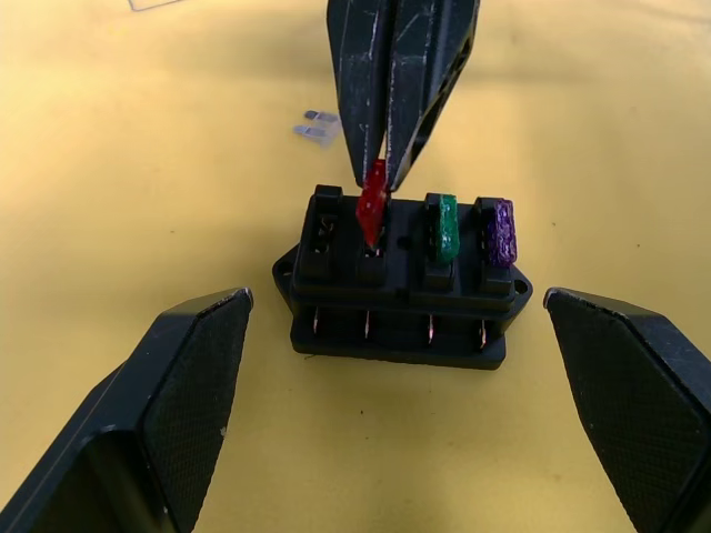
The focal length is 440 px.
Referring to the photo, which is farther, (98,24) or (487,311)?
(98,24)

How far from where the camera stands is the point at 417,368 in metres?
0.132

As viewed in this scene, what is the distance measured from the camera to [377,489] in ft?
0.368

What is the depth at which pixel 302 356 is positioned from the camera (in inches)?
5.25

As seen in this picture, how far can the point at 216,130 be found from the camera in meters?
0.188

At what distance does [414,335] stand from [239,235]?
7.4cm

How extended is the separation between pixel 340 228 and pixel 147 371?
70 millimetres

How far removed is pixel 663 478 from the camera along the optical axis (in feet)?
0.209

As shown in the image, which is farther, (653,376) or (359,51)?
(359,51)

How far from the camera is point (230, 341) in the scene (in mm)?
87

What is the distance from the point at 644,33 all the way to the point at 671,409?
0.244 m

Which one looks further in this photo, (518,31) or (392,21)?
(518,31)

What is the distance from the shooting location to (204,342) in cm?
7.4

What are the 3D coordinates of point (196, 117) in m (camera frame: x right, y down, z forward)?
(-0.071, -0.066, 0.194)

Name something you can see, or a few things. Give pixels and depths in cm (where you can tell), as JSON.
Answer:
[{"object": "black fuse box", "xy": [403, 278], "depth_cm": 11.4}, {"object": "clear cover", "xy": [156, 3]}, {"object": "green fuse", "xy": [444, 224], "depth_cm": 11.2}, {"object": "red fuse", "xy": [371, 211], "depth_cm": 10.5}, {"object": "purple fuse", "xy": [499, 232], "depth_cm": 11.3}, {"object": "pale fuse", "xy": [313, 129], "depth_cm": 18.7}]

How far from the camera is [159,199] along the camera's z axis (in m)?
0.168

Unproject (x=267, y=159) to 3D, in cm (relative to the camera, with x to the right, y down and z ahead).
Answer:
(-3.6, -4.4, 17.8)

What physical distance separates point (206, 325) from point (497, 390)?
89 mm
